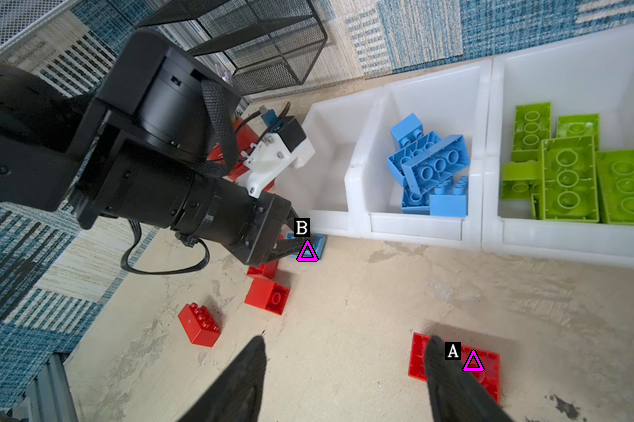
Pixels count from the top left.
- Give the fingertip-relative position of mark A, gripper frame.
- 99 mm to the right / 91 mm down / 57 mm forward
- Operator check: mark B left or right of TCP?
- left
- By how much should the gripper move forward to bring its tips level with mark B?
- ~190 mm
